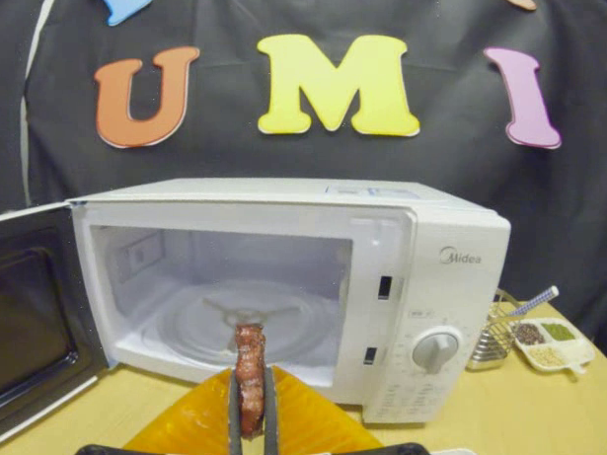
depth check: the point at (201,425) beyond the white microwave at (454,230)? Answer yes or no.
No

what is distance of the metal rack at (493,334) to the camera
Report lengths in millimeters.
433

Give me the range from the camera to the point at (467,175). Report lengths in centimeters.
64.2

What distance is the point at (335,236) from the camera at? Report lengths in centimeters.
25.3

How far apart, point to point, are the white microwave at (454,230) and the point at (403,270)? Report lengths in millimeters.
53

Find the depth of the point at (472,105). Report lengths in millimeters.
612

